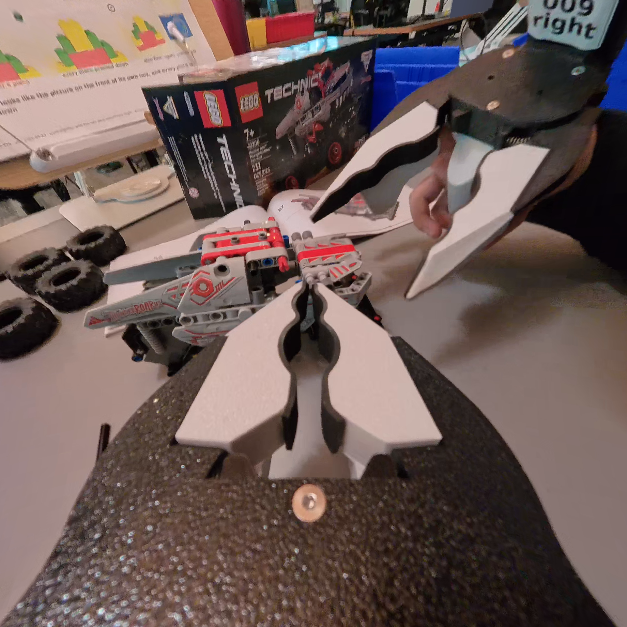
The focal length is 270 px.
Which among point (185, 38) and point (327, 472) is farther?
point (185, 38)

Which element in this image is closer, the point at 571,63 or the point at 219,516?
the point at 219,516

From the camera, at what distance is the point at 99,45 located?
0.295 m

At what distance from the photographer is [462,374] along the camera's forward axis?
188 mm

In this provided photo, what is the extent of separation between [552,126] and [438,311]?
12.9 centimetres

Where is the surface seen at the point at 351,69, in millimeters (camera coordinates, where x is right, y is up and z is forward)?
(51, 326, 372)

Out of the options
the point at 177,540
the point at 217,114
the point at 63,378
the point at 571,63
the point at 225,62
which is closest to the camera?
the point at 177,540

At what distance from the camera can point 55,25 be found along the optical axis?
275mm

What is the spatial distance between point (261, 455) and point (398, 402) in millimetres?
38

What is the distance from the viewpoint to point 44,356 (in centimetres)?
23.4

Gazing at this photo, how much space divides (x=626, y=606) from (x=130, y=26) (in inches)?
23.09

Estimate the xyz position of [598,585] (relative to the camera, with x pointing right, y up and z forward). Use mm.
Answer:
(122, -117, 117)

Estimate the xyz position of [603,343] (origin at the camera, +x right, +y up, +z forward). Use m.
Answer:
(0.204, -0.022, 0.193)

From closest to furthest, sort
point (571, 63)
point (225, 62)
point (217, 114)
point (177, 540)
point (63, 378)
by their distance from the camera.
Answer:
point (177, 540)
point (571, 63)
point (63, 378)
point (217, 114)
point (225, 62)

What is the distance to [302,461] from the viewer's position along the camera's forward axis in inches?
6.34

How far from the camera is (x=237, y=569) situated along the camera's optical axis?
4.2 cm

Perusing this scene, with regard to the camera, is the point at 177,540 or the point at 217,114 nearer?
the point at 177,540

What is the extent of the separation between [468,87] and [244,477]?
227 millimetres

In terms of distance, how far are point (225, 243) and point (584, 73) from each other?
210mm

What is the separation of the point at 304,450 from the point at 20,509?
0.167m

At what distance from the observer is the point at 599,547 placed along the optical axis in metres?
0.125

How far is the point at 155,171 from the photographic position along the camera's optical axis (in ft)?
1.640

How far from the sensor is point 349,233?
0.293 m
